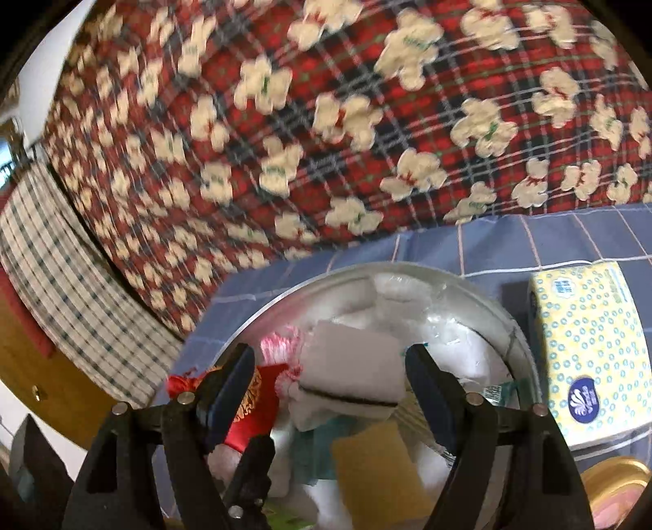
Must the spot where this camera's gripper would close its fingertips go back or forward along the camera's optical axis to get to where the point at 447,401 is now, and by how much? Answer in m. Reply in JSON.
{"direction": "back", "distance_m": 0.060}

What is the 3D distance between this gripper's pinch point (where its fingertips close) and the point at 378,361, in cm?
3.2

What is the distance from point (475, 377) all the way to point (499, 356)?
0.081ft

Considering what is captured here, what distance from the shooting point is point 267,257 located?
46.5 cm

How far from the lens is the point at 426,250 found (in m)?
0.290

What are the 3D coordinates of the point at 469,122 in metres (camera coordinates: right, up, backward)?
(0.142, 0.161, -0.187)

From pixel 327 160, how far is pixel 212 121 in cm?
15.8

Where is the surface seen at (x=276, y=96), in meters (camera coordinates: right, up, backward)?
(-0.056, 0.196, -0.209)

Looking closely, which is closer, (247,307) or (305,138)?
(305,138)

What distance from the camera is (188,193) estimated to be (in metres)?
0.345

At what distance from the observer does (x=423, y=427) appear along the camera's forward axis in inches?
4.98

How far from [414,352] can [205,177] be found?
0.358m

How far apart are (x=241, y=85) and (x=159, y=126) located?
165 mm

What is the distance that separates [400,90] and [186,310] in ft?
2.603

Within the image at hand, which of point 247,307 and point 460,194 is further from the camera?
point 247,307

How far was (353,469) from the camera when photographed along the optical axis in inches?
4.17

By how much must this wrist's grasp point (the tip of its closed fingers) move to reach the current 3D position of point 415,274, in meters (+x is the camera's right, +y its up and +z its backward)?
(0.068, 0.042, -0.063)

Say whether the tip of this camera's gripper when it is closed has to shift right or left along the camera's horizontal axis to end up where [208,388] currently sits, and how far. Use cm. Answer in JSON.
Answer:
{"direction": "left", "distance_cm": 4.4}

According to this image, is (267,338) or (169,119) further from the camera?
(169,119)

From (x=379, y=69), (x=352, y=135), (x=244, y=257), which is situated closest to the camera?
(x=379, y=69)

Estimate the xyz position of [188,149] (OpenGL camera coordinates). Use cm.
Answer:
(-20.2, 18.8, -28.1)

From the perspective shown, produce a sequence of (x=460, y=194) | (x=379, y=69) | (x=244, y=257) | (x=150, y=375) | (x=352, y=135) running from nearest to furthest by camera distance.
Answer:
(x=379, y=69) < (x=352, y=135) < (x=460, y=194) < (x=244, y=257) < (x=150, y=375)

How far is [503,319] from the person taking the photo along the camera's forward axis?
0.408 ft

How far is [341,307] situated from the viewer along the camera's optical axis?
256mm

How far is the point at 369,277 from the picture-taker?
0.730ft

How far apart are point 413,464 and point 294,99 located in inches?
12.39

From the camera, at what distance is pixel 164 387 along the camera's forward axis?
1.117 feet
